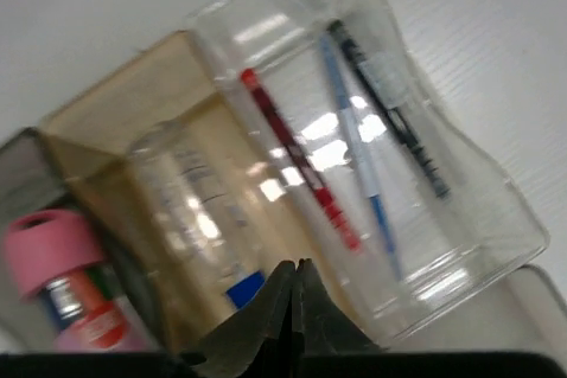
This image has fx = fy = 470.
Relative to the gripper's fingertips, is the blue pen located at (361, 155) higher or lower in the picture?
Higher.
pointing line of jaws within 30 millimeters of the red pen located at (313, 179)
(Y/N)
N.
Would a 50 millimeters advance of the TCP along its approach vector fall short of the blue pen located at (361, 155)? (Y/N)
Y.
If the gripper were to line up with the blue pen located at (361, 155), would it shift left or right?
right
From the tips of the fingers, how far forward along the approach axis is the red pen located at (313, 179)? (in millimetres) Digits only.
98
